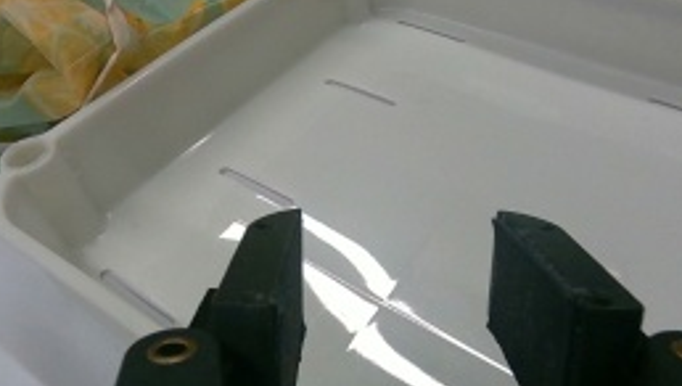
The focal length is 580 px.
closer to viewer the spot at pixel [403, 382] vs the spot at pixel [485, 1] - the spot at pixel [403, 382]
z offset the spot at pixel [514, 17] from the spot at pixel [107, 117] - 6 cm
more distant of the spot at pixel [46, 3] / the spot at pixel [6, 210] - the spot at pixel [46, 3]
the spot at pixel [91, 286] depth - 14 cm
